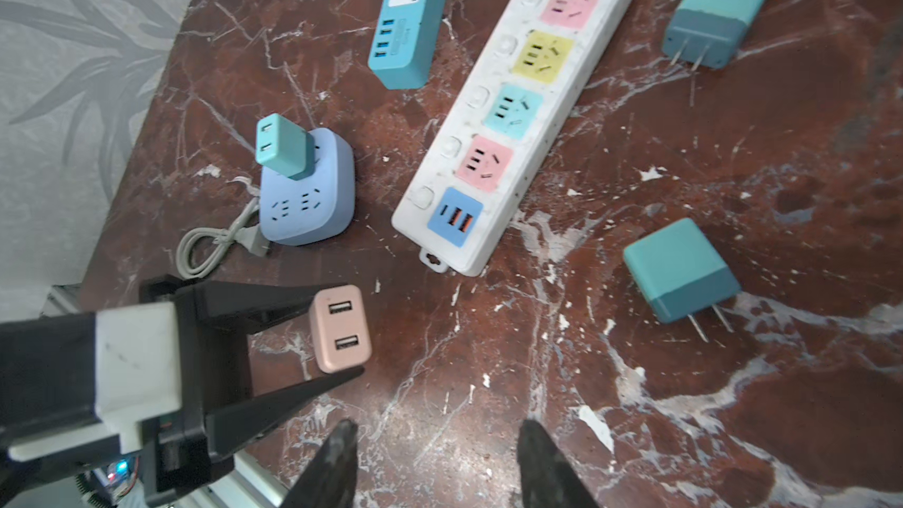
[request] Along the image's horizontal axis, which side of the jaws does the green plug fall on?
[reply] left
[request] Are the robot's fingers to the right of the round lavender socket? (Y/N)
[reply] Y
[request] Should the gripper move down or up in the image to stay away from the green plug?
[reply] down
